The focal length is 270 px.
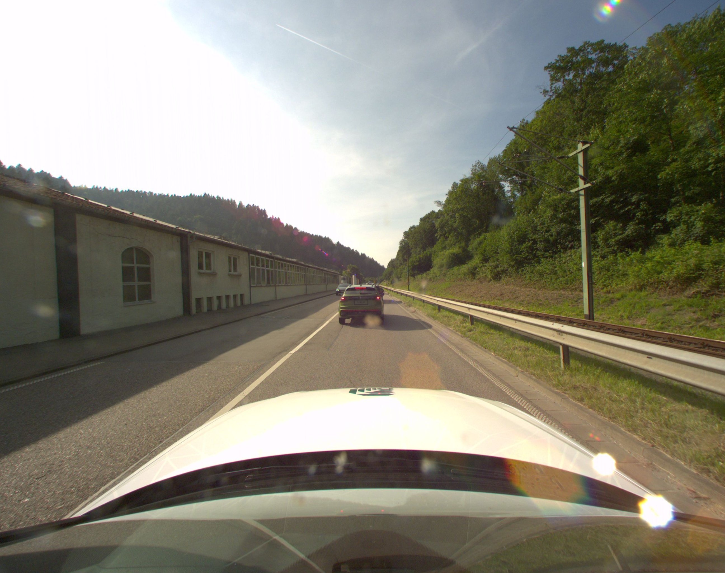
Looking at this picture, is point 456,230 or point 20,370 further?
point 456,230

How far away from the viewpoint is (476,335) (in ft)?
22.7

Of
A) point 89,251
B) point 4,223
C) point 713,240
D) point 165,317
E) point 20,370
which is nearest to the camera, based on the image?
point 20,370

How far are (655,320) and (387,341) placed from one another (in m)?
12.9

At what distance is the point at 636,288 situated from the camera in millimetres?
15266

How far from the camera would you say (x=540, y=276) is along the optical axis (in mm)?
23778

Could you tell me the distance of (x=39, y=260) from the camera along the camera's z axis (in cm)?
752

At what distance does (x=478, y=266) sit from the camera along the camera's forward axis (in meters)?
36.7

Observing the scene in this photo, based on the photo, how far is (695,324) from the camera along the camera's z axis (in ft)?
35.4

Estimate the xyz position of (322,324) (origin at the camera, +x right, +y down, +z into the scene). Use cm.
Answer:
(-171, 148, 1034)

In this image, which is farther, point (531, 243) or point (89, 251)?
point (531, 243)

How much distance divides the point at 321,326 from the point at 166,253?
8.28 meters

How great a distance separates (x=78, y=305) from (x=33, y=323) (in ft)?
3.46

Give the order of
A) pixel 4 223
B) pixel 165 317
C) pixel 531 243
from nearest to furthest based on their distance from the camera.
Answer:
pixel 4 223, pixel 165 317, pixel 531 243

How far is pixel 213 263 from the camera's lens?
15927 mm

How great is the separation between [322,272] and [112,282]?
4075 cm

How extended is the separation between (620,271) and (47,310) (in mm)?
26879

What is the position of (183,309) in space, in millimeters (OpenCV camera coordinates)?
(-8890, 1148, 13082)

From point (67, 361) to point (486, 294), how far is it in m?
28.8

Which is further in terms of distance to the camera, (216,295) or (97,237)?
(216,295)

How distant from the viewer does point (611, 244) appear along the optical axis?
19.3 m

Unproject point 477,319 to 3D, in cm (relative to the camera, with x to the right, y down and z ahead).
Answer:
(361, 111, 892)

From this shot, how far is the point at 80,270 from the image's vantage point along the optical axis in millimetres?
8544
